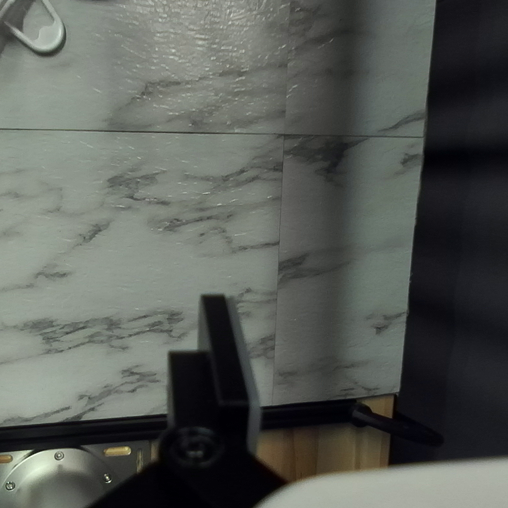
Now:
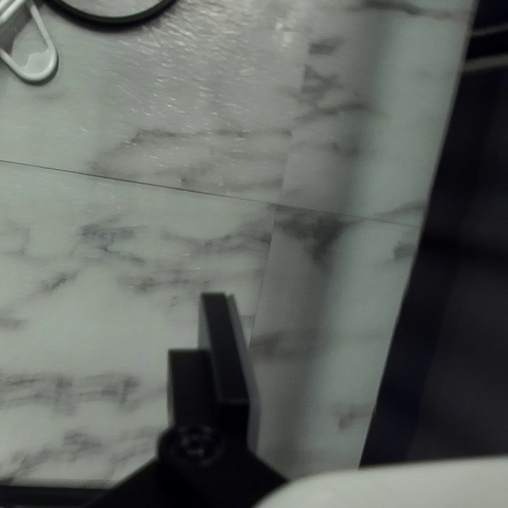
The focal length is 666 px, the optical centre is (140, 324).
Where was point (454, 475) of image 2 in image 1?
on the gripper
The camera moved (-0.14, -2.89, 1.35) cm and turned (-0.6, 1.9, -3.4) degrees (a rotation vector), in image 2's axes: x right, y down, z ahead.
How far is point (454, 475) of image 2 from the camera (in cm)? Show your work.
Same point in image 1: it moves with the camera, so can't triangulate
Depth ≈ 7.6 cm
